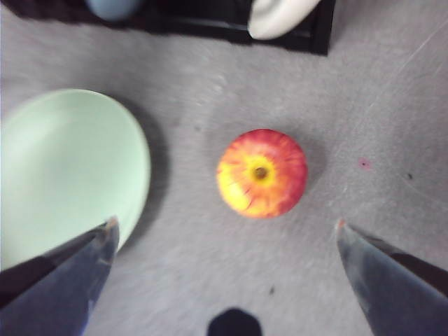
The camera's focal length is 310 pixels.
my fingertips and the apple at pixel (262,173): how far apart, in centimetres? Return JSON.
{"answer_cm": 10.2}
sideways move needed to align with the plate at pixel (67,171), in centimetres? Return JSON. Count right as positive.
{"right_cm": -17.0}
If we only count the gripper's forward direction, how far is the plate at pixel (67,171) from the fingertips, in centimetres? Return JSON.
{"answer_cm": 19.4}
